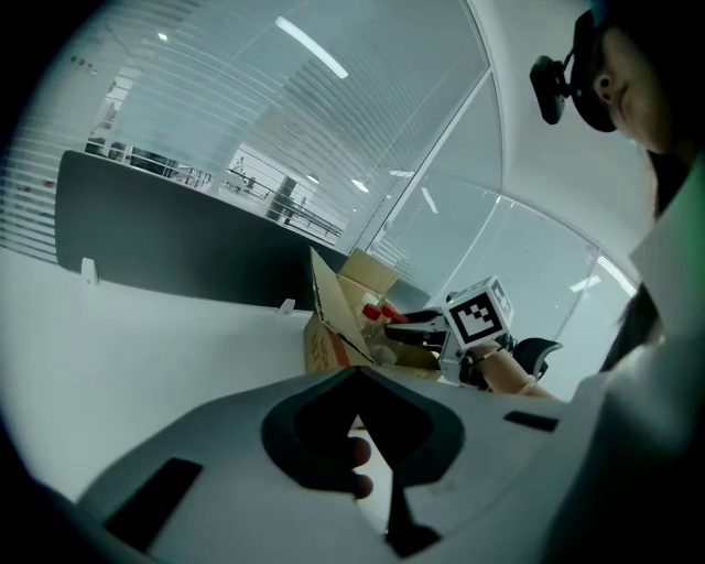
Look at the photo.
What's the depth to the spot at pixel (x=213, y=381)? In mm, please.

Around 212 millimetres.

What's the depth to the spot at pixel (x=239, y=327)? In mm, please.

Around 349 millimetres.

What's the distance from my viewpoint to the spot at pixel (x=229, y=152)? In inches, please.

Around 10.3 inches.

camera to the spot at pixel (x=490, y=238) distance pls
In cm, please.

Around 135.0 centimetres.

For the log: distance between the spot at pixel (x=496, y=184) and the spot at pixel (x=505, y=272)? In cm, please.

Around 82.5 centimetres.

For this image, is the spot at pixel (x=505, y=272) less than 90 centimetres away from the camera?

Nope.

